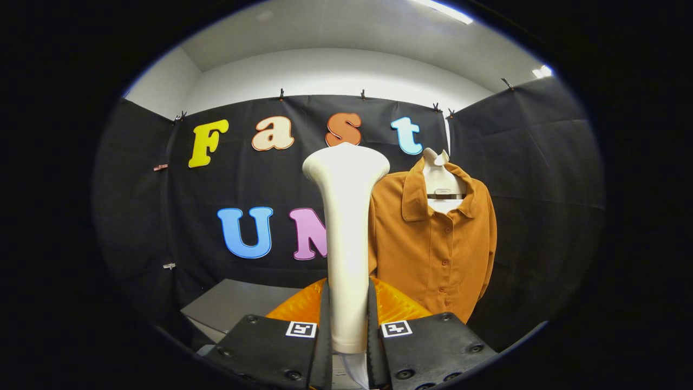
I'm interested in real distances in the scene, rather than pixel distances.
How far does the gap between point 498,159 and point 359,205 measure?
3.316 feet

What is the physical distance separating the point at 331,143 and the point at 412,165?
0.501 metres

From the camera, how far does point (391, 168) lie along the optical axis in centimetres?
97.7

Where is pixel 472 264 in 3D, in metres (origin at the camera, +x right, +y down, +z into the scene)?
(0.324, 0.189, 0.358)

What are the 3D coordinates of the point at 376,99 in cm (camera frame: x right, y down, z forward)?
(17.0, -77.6, 98.1)

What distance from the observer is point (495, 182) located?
0.723 meters

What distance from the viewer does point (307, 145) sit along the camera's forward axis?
2.927 feet

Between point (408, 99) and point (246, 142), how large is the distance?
113.7cm

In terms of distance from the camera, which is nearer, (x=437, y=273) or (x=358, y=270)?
(x=358, y=270)

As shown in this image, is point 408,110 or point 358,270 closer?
point 358,270

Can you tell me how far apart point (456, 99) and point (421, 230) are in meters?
1.611

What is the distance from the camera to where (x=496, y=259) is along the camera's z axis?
2.068 ft

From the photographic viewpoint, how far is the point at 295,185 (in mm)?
873

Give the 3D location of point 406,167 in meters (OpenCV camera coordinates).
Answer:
(0.335, -0.235, 0.997)

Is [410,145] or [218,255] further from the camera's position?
[410,145]

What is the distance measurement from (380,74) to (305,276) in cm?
168.8

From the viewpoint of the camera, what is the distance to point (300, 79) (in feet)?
2.978

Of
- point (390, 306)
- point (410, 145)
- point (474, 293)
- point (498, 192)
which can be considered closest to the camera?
point (390, 306)

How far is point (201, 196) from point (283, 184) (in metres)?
0.525

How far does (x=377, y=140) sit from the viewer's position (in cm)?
96.6

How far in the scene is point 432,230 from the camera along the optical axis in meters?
0.363

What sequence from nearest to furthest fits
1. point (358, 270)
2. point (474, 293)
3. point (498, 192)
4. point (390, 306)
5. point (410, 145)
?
point (390, 306)
point (358, 270)
point (474, 293)
point (498, 192)
point (410, 145)

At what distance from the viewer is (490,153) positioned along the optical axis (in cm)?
74.9
